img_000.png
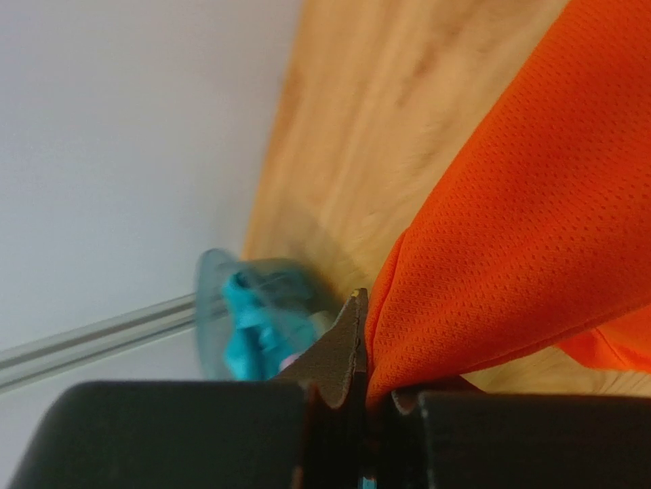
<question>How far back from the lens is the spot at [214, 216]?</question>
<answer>~19 inches</answer>
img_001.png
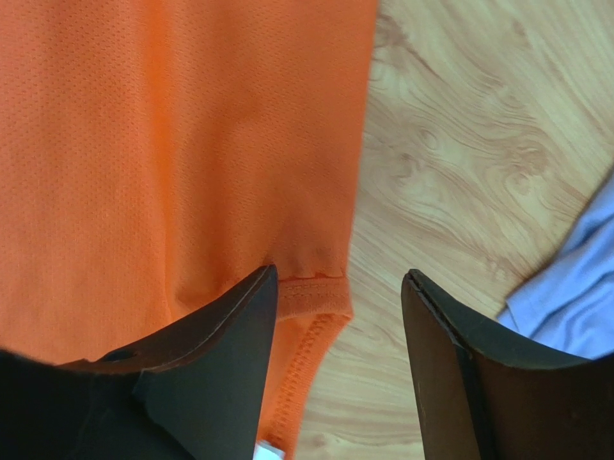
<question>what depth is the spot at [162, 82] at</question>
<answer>~5 inches</answer>
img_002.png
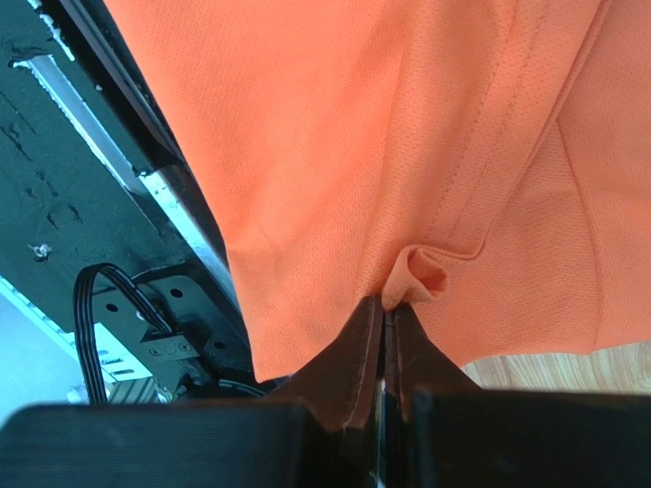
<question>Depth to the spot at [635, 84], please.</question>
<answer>~6 inches</answer>
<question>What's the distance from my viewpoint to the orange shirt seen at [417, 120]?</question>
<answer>~5 inches</answer>
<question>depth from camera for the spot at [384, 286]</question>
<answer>~6 inches</answer>
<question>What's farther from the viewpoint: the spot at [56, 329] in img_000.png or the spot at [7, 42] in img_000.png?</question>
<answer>the spot at [56, 329] in img_000.png</answer>
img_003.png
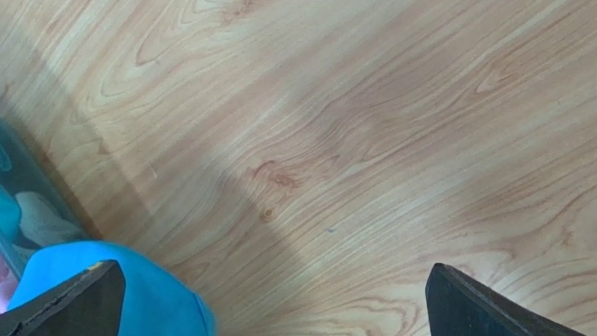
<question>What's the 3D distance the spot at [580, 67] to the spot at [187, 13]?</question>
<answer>~7 inches</answer>
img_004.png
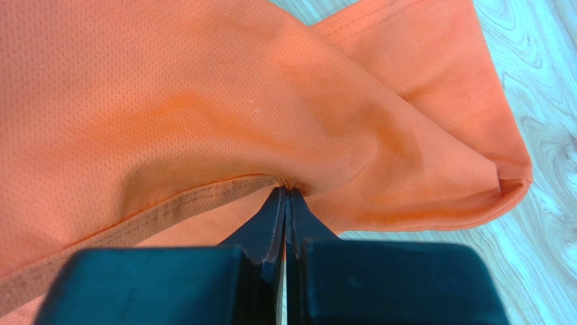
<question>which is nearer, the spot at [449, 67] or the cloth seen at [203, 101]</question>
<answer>the cloth seen at [203, 101]</answer>
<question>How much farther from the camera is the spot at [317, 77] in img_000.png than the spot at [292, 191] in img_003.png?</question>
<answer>3 inches</answer>
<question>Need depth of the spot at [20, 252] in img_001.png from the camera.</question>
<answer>~6 inches</answer>
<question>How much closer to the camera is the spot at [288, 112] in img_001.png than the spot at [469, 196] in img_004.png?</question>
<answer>1 inch</answer>
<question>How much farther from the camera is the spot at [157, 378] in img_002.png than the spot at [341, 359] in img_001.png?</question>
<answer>4 inches</answer>
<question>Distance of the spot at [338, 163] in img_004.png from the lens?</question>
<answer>~6 inches</answer>
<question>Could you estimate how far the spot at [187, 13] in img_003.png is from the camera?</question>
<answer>~11 inches</answer>
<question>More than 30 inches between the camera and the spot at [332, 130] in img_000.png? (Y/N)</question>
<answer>N</answer>
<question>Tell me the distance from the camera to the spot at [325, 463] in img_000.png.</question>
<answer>~2 inches</answer>
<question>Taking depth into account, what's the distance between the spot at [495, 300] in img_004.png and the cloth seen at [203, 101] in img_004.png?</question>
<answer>~5 inches</answer>
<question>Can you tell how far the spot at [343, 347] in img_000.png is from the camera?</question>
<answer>~4 inches</answer>
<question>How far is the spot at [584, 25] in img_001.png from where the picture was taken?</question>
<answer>~8 inches</answer>
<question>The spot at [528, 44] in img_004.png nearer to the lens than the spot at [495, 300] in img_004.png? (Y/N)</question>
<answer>N</answer>
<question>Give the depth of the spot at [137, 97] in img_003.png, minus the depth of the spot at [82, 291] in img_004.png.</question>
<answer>11 inches</answer>
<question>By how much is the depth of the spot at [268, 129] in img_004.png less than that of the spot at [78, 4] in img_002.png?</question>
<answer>2 inches</answer>
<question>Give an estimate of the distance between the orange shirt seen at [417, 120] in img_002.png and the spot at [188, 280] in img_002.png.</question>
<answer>~6 inches</answer>
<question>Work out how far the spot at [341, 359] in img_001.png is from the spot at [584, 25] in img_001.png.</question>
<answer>~8 inches</answer>
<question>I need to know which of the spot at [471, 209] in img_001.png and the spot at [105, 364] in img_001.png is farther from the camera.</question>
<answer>the spot at [471, 209] in img_001.png</answer>
